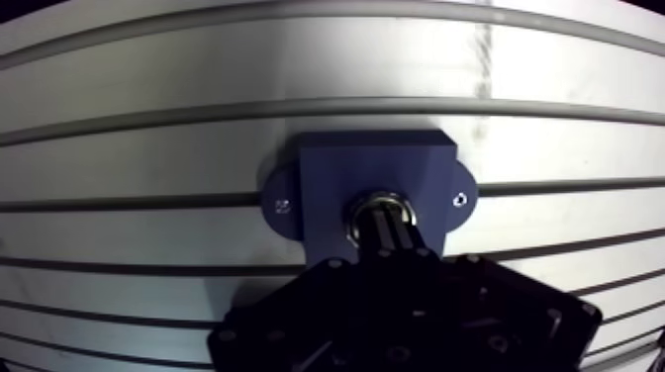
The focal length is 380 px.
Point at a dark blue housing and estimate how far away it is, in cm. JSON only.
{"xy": [327, 168], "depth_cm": 17.6}
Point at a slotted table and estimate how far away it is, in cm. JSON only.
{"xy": [554, 80], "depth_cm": 17.9}
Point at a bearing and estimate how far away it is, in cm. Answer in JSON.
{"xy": [369, 201], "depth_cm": 17.7}
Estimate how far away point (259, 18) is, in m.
0.17
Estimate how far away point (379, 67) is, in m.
0.18
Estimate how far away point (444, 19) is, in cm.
16.8
